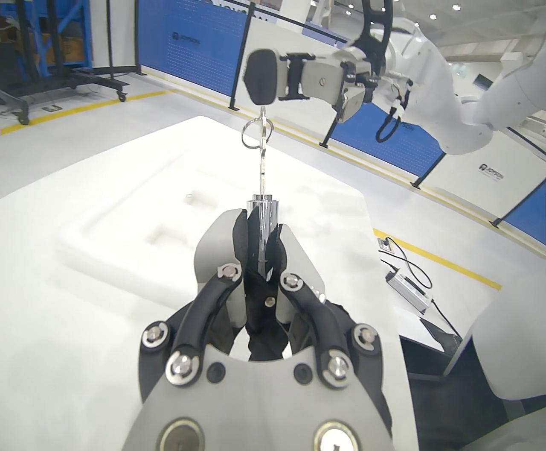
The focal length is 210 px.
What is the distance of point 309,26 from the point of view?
224.7 cm

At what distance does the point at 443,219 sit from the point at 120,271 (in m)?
3.146

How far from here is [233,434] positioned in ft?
0.152

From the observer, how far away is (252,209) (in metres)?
0.119

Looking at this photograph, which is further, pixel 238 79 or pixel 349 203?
pixel 238 79

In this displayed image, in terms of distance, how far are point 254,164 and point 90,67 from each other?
3082mm

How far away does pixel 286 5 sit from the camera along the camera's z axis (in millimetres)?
2278

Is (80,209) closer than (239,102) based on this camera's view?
Yes

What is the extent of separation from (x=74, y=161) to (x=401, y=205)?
293.9 cm

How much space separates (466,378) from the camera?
48.5 centimetres

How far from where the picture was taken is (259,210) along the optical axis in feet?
0.388

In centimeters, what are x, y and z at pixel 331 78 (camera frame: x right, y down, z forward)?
(7.8, -16.5, 21.7)

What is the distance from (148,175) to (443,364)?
2.967 ft

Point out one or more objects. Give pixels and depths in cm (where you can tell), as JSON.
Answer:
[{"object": "lock cylinder", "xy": [265, 222], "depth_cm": 11.6}, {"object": "key", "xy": [263, 171]}]

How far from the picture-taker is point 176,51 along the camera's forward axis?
8.748 feet

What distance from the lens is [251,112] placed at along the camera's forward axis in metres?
2.957

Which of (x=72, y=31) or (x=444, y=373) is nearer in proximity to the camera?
(x=444, y=373)

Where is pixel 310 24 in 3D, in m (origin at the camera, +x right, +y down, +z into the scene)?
(0.593, -2.432, 2.285)
